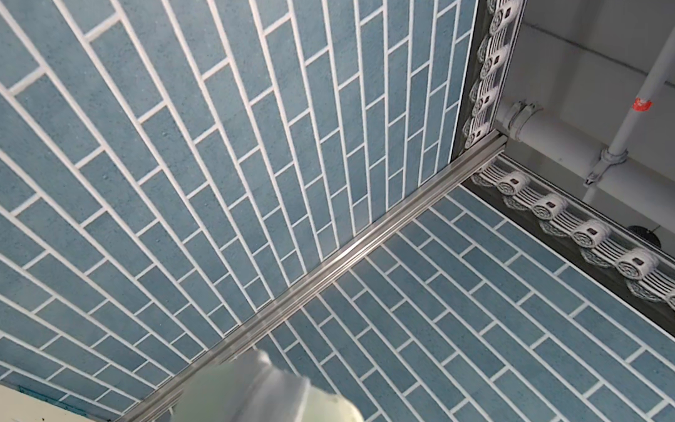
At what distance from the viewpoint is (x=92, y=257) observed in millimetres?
472

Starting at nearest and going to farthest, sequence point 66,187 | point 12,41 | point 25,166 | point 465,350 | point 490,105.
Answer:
point 12,41, point 25,166, point 66,187, point 465,350, point 490,105

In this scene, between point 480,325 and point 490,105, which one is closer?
point 480,325

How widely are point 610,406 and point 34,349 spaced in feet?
2.734

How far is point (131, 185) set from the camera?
1.500 feet

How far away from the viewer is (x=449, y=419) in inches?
27.26

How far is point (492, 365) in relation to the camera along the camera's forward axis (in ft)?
2.416

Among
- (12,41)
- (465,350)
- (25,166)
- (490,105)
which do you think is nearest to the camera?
(12,41)

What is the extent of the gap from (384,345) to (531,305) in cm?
25.3

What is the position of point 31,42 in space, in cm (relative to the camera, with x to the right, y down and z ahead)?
(-25.6, -13.2, 32.5)

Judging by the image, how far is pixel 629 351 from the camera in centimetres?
73.7

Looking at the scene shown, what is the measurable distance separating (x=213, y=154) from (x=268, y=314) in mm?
376

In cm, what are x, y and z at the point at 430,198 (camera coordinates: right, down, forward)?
(17.2, -1.5, 90.8)

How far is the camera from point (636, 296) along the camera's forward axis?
78.0 cm

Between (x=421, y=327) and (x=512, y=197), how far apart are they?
30.8 centimetres

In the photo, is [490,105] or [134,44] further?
[490,105]

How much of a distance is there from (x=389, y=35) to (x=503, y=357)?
1.658 feet

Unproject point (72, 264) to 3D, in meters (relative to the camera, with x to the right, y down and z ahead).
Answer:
(-0.323, 0.060, 0.455)

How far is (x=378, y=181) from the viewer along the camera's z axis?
0.800 meters

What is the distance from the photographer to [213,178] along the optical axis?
1.751 feet

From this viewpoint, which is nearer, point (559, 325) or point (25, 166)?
point (25, 166)

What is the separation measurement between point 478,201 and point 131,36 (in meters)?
0.715

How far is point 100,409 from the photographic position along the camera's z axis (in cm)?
64.0
